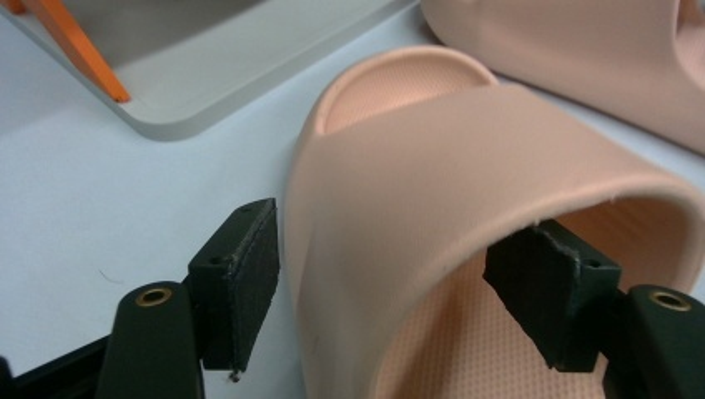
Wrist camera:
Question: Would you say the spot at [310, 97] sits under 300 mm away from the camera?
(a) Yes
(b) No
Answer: a

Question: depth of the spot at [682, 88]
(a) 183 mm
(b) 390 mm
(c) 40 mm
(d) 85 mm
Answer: a

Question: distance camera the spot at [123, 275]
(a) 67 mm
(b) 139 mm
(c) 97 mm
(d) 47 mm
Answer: b

